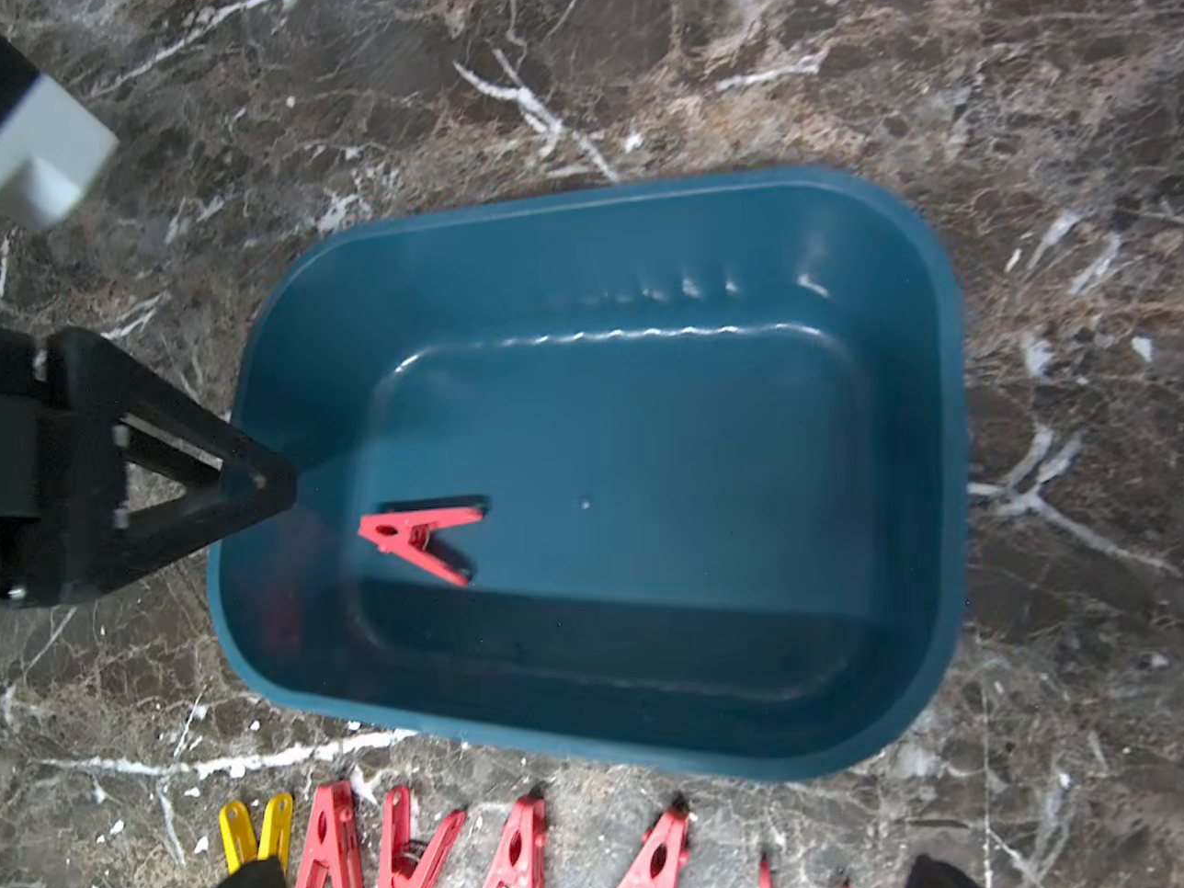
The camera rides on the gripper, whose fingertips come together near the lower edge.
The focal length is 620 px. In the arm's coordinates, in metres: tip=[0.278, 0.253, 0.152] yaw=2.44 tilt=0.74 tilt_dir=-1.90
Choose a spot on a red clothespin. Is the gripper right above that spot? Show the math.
Red clothespin: at (652, 878)
Where the gripper would land: (716, 765)
Gap right in the picture ≈ -0.022 m
Gap up in the picture ≈ -0.036 m
Picture right, in the arm's axes = (cos(yaw), sin(yaw)) = (cos(2.44), sin(2.44)) = (-0.764, 0.645)
Picture up, in the arm's axes = (-sin(yaw), cos(yaw)) = (-0.645, -0.764)
Move = gap right × picture right + gap up × picture up = -0.022 × (-0.764, 0.645) + (-0.036) × (-0.645, -0.764) = (0.040, 0.013) m
Goal = tip + move = (0.278, 0.253) + (0.040, 0.013) = (0.318, 0.266) m
Distance to move = √(0.040² + 0.013²) = 0.042 m
Lined up (within 0.02 m)? 0.042 ≥ 0.02, so no
